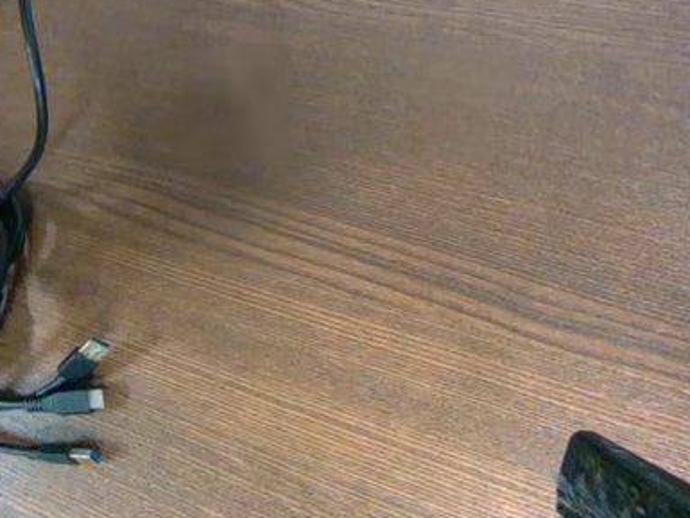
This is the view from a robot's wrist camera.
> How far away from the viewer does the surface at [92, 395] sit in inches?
12.3
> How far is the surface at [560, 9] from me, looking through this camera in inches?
14.0
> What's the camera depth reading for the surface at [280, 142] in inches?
13.8
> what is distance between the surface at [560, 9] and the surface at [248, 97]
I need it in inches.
7.6
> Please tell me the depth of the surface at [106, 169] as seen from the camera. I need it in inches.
14.1
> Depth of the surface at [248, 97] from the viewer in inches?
14.2
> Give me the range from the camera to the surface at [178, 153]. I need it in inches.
14.0
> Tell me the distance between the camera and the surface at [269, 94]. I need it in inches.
14.2
